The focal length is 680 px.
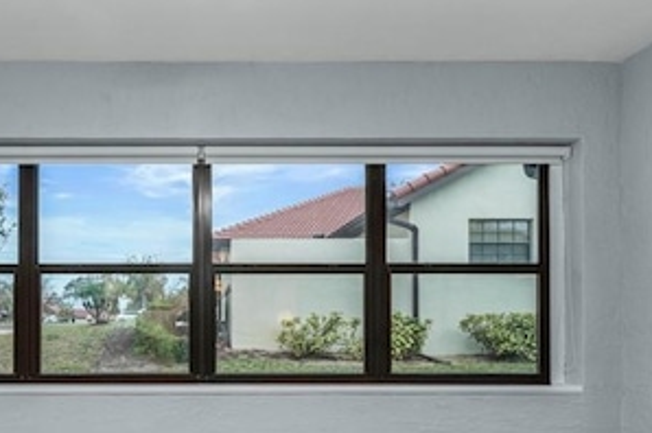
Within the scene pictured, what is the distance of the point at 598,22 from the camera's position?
3413 mm

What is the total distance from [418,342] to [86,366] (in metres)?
1.81

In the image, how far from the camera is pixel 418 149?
3747 millimetres

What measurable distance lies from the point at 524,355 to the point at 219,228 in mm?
1790

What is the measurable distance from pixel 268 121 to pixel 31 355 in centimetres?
175

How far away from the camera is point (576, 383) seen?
3771mm

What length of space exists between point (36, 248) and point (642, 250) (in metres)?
3.08

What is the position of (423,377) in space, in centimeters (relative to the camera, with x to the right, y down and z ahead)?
(51, 87, 375)

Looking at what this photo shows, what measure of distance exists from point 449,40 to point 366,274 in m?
1.22

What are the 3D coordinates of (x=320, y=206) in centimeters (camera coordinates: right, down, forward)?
(-5, -4, 384)

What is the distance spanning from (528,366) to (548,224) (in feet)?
2.55

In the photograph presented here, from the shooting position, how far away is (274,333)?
12.1 feet

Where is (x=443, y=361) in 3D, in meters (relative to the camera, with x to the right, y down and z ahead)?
(0.62, 0.80, 3.81)

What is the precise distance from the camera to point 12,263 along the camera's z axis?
11.4 feet

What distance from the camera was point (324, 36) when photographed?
3.33m

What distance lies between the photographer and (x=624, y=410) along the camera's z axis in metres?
3.72

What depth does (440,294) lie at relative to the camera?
3.86 meters

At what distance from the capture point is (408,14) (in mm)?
3168
